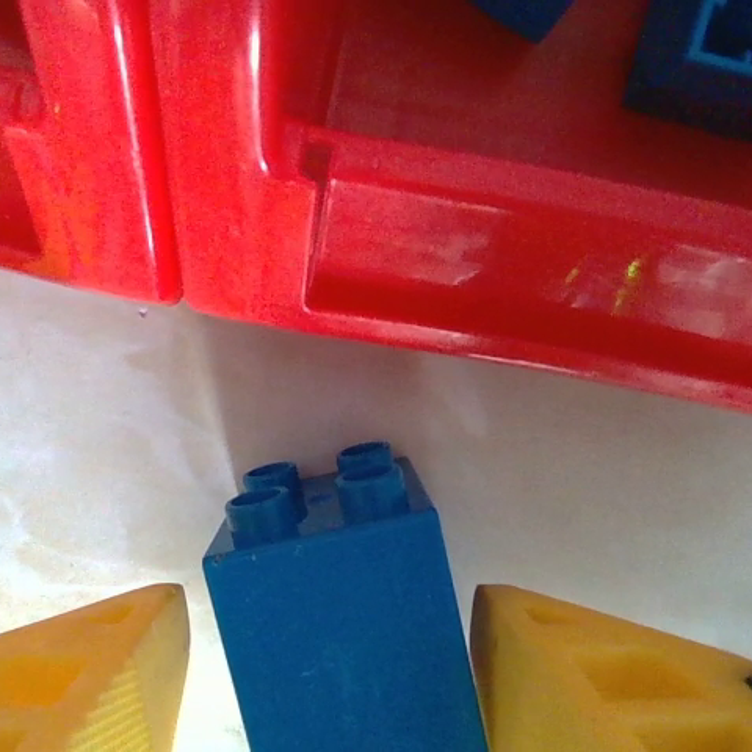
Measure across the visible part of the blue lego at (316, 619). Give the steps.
Real span ≈ 3.1 cm
Edges: (222, 640), (454, 590)
Apparent span = √((454 - 222)² + (640 - 590)²) = 237 px
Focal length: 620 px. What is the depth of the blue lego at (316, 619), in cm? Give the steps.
Depth = focal length · real span / apparent span = 620 · 3.1 / 237 = 8.1 cm
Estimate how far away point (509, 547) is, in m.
0.113
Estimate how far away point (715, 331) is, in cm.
7.1
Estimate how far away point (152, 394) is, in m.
0.110
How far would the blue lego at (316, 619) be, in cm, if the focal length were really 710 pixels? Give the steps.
Depth = focal length · real span / apparent span = 710 · 3.1 / 237 = 9.3 cm
